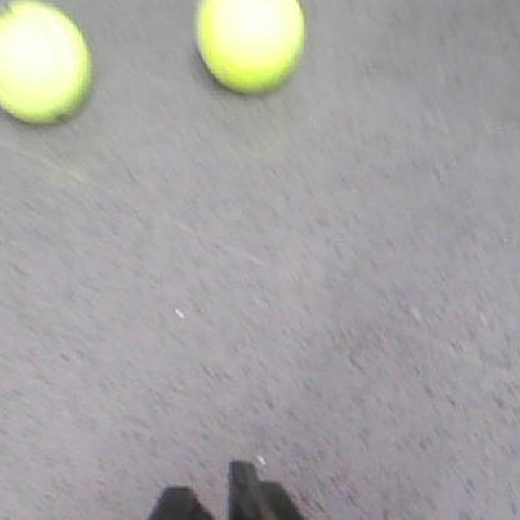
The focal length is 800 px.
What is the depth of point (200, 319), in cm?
45.1
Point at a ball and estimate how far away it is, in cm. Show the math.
Location: (251, 38)
Edge pixels: (198, 45), (303, 45)
Size in pixels = 303 - 198 = 105 px
Physical size ≈ 6.5 cm
Distance = focal length × physical size / size in pixels = 800 × 6.5 / 105 = 49.5 cm
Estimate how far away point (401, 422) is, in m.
0.411
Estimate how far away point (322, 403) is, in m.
0.420
